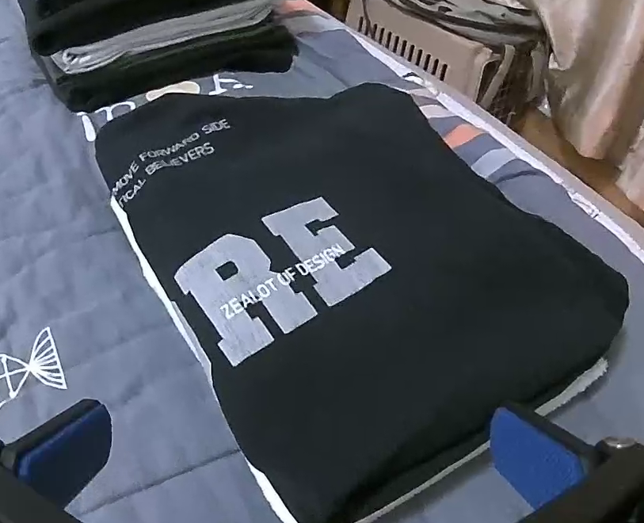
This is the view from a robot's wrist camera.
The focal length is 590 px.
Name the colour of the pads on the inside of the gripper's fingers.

The pads are blue.

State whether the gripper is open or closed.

The gripper is open.

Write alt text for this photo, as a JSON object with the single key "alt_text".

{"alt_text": "A folded black garment with large printed letters lies on a quilted bedspread, with a stack of folded clothes behind it and two gripper fingers in the foreground."}

Less than 13 centimetres from the camera: is that where the spot at pixel (291, 349) is? Reply YES or NO.

NO

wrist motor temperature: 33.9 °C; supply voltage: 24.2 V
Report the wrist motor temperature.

The wrist motor temperature is 33.9 °C.

